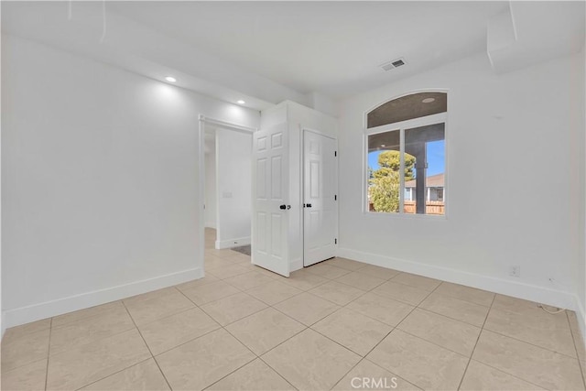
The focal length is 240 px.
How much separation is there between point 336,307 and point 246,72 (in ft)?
10.5

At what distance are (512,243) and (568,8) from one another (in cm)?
220

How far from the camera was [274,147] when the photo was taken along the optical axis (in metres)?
3.62

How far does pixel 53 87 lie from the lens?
2348 mm

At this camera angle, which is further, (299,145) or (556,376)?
(299,145)

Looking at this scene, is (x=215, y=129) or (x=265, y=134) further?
(x=215, y=129)

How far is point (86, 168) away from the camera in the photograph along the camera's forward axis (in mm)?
2514

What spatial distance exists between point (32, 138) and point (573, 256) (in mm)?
5413

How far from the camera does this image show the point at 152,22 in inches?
95.3

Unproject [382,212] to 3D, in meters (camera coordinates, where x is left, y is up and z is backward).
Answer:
(-1.44, -0.28, -3.86)

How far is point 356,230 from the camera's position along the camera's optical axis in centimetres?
414

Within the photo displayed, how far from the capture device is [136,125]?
2.81 metres

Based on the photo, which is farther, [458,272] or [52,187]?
[458,272]

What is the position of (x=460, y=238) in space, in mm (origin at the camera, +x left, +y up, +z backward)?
(-2151, -554, -3086)

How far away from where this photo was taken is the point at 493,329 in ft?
6.78

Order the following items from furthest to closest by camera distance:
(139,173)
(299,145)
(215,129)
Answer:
(215,129)
(299,145)
(139,173)

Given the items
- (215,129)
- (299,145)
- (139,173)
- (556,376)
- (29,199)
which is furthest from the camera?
(215,129)

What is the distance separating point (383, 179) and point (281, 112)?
193 centimetres

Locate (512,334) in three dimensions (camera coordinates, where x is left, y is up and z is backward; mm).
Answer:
(-1814, -1152, -1983)

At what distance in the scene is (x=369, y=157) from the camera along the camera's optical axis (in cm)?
405

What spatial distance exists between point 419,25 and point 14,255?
4.47 meters

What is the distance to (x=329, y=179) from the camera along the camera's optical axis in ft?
13.9

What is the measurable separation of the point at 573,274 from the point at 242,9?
4.17 m
